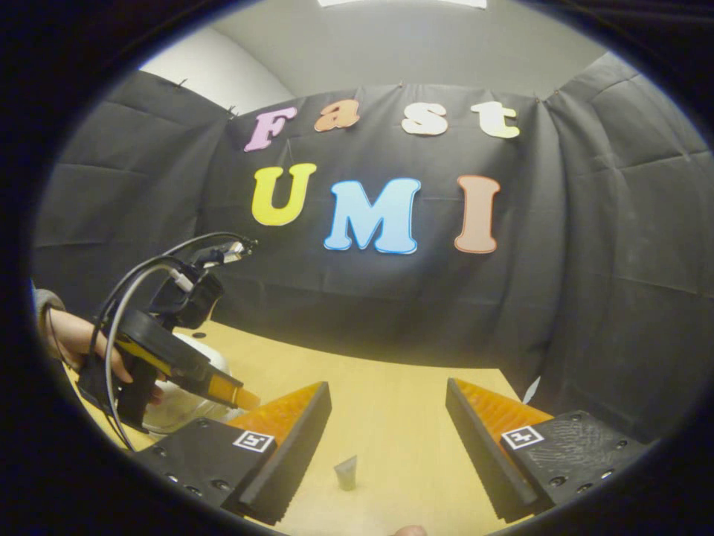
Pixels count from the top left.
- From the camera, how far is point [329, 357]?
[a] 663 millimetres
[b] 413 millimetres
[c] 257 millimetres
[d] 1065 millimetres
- a
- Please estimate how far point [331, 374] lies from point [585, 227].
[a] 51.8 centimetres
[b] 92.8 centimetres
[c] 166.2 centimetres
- b
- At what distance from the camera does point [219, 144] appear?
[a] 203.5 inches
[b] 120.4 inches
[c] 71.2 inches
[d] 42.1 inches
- d
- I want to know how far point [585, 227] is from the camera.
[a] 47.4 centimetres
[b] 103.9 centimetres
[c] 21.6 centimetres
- a
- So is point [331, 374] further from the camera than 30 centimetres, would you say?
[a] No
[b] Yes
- b
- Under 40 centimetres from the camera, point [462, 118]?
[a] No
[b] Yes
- a
